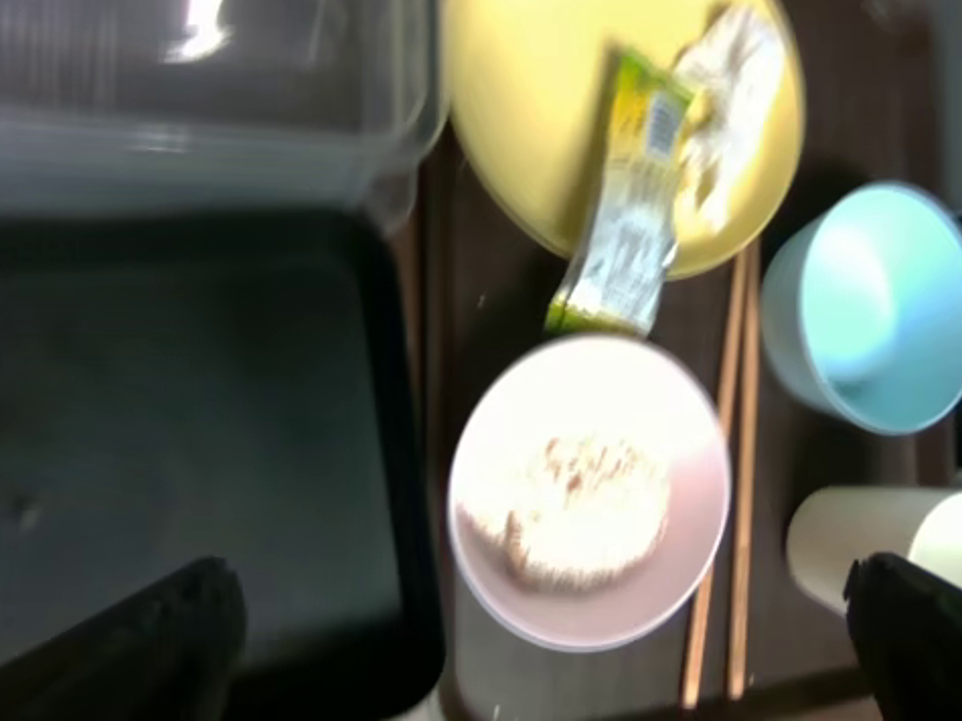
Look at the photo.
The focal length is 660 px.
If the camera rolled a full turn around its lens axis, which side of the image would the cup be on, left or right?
Right
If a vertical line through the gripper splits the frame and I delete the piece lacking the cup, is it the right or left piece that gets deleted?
Left
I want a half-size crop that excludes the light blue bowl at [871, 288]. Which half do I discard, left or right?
Right
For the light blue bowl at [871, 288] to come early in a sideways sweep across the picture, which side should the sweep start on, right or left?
Right
